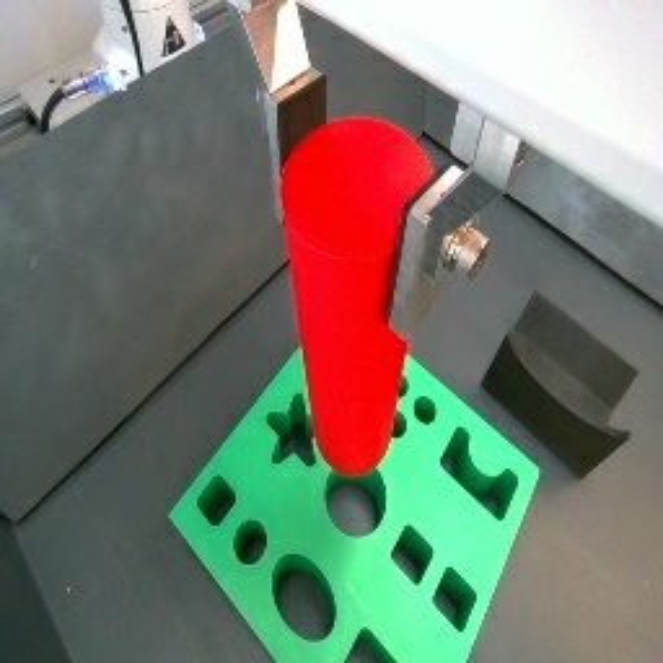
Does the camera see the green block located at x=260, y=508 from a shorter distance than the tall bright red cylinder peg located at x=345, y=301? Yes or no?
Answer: No.
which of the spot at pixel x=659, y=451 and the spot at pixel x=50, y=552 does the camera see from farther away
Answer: spot at pixel x=659, y=451
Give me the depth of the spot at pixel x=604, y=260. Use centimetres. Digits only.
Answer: 52.3
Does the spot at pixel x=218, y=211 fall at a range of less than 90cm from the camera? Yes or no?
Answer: Yes.
